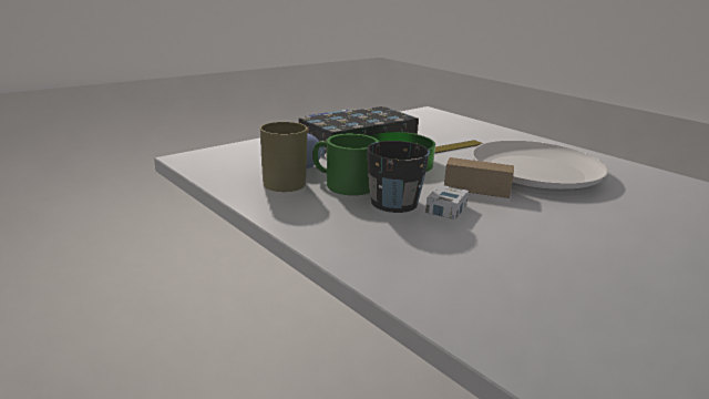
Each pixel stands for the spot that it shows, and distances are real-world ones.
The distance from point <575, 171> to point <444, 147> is 27 centimeters.
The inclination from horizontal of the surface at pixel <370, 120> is 1 deg.
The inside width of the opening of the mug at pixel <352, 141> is 8 centimeters.
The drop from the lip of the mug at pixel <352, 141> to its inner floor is 8 centimeters.
